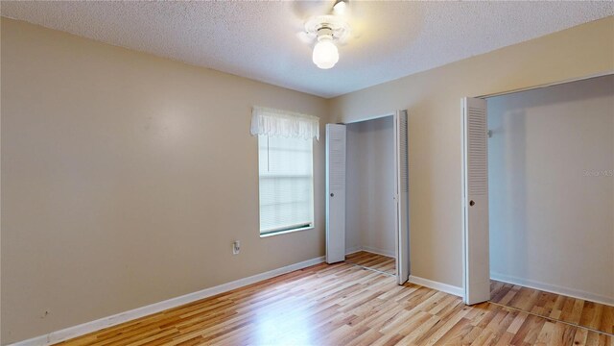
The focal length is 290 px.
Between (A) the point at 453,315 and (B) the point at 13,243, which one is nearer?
(B) the point at 13,243

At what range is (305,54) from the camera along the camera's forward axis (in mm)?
2715

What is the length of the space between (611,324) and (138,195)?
4.14m

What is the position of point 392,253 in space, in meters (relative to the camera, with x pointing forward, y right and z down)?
(4.43, 1.32, 1.23)

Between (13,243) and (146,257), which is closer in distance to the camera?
(13,243)

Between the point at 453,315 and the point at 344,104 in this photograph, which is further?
the point at 344,104

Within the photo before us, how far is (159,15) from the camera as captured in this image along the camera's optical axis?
2.05m

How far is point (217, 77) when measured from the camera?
313cm

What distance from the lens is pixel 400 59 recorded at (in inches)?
113

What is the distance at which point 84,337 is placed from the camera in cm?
227

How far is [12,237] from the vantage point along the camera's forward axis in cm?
207

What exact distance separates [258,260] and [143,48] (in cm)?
250

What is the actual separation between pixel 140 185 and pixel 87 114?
2.30ft

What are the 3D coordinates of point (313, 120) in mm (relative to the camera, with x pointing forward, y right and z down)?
(4031, 87, -732)

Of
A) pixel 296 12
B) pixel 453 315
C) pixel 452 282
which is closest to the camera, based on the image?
pixel 296 12

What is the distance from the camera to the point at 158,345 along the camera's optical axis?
216 cm

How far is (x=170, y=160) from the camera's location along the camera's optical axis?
280 centimetres

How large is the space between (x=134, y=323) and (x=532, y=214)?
161 inches

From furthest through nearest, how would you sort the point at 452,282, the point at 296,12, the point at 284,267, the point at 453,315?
1. the point at 284,267
2. the point at 452,282
3. the point at 453,315
4. the point at 296,12

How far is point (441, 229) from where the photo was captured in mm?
3109

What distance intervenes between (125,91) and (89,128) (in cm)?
43

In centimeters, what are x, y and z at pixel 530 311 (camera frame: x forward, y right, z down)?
(260, 202, 125)

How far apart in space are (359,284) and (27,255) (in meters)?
3.00
